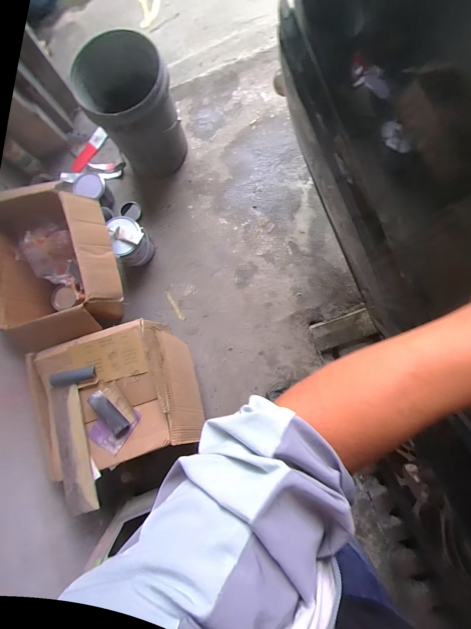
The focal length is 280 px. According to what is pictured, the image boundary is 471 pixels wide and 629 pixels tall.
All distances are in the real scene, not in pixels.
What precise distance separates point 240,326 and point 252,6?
4.881 feet

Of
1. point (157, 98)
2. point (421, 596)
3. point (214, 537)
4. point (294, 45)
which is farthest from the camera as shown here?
point (421, 596)

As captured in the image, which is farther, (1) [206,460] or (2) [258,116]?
(2) [258,116]

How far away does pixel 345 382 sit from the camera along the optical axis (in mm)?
230

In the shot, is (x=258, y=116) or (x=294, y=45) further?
(x=258, y=116)

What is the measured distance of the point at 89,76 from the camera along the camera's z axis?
3.076 feet

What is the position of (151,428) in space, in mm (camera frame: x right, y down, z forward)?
(-260, 355, 885)

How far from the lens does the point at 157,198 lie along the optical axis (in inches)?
48.81

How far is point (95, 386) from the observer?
88.0cm

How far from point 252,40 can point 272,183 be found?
0.683 m

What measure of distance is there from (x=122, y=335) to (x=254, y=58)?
53.31 inches

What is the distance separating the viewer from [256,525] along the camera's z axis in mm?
168

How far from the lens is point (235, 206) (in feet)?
4.086

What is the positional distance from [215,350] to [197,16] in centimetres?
163.3

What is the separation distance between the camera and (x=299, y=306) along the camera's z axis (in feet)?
3.884

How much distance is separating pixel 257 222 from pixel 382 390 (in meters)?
1.110

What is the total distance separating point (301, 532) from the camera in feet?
0.614

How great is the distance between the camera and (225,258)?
122.7 cm

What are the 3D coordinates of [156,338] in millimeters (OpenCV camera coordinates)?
(-263, 80, 949)

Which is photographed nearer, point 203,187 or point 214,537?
point 214,537

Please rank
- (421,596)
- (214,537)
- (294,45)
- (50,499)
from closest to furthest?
(214,537)
(294,45)
(50,499)
(421,596)

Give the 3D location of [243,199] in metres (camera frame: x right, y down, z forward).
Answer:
(0.036, -0.500, 1.241)

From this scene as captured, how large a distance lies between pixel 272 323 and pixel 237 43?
130.2 cm
